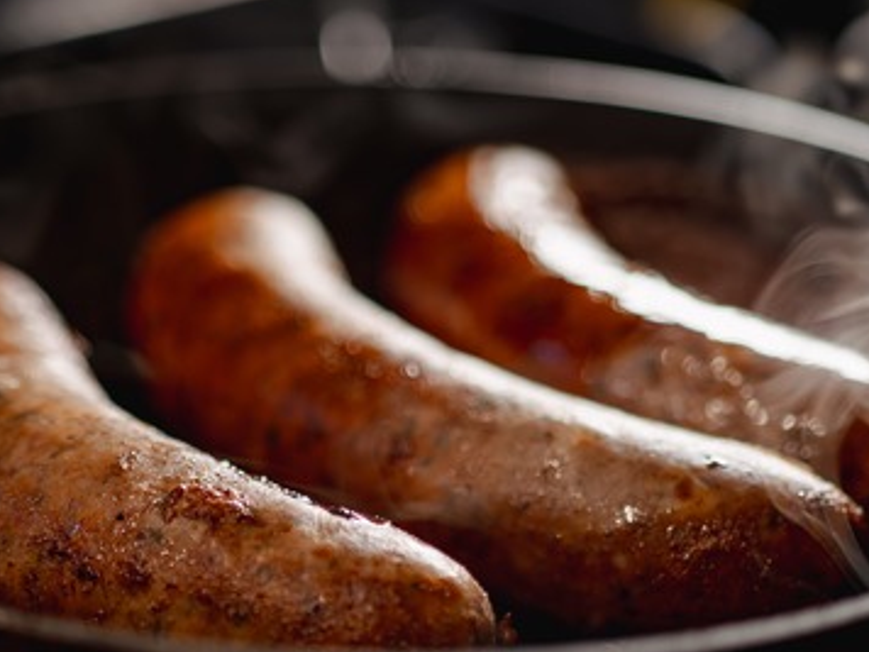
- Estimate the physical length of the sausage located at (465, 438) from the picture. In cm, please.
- Approximately 11.7 centimetres.
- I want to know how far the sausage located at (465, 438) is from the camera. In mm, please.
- Approximately 416 millimetres.
